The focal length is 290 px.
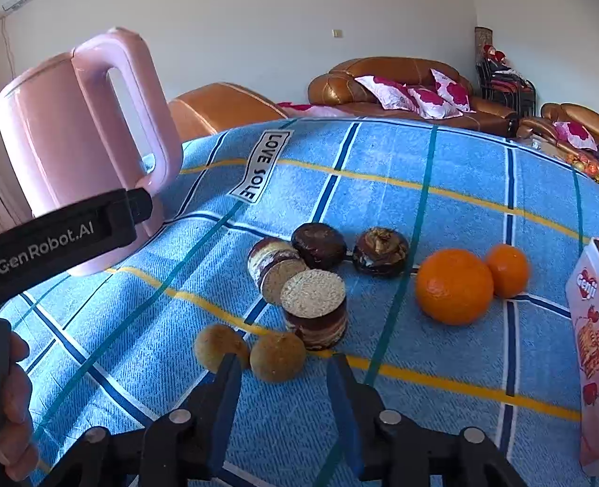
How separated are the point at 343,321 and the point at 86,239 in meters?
0.122

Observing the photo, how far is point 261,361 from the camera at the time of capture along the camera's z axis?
126 millimetres

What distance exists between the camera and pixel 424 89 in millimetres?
2107

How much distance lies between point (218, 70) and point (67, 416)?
2.242m

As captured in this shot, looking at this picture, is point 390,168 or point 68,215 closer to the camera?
point 68,215

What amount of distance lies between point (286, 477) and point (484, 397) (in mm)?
103

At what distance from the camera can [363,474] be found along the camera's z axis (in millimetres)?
55

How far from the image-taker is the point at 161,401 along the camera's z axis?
123 millimetres

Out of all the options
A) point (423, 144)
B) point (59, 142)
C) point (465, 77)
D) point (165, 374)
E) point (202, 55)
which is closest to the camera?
point (165, 374)

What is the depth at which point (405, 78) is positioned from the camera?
2198 millimetres

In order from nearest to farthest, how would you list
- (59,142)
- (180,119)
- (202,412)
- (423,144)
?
(202,412), (59,142), (423,144), (180,119)

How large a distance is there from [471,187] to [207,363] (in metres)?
0.238

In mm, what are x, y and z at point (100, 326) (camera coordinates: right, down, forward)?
(-141, 54, 164)

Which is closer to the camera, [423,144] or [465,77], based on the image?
[423,144]

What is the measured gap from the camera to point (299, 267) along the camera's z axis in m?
0.168

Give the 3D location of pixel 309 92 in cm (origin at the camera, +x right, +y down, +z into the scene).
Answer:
(9.7, -128.6, 221.2)

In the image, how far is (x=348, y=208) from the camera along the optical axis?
0.767 ft

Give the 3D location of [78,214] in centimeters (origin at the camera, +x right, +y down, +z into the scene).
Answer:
(-7.3, -1.3, 7.6)

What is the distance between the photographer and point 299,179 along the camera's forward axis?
25.4cm

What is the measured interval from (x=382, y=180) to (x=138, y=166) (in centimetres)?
22.8

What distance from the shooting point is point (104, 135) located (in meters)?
0.201

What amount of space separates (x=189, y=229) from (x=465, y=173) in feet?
0.807
